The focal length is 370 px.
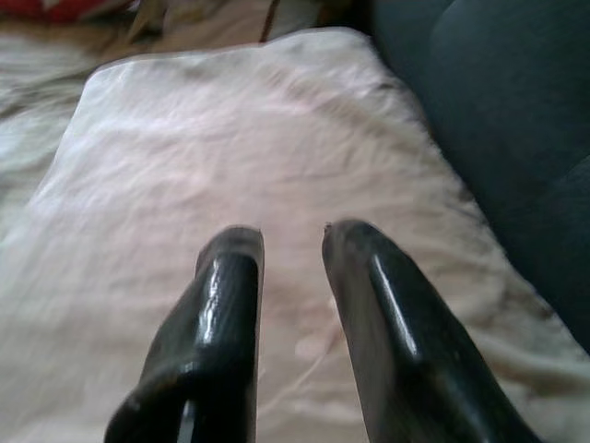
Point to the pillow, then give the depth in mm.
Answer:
(230, 129), 308 mm

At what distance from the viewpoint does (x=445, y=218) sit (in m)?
0.249

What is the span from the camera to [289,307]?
0.192 meters

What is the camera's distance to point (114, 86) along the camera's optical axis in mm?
389

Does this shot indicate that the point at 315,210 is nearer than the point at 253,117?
Yes

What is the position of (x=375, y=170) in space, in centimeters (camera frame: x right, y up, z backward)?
(5.9, 3.4, -26.7)

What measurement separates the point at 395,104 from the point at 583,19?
13.1 centimetres

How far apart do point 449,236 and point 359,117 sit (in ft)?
0.412

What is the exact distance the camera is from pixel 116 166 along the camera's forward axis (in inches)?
11.41

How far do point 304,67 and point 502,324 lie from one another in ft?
0.917

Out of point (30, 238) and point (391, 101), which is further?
point (391, 101)

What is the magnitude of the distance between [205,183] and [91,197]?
0.276 ft

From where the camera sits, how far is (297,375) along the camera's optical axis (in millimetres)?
170

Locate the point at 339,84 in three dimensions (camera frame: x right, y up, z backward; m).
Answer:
(0.042, 0.121, -0.339)

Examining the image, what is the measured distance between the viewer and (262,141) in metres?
0.295

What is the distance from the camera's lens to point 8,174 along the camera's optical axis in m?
0.469

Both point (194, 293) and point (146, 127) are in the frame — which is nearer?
point (194, 293)

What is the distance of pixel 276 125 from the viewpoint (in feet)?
1.009
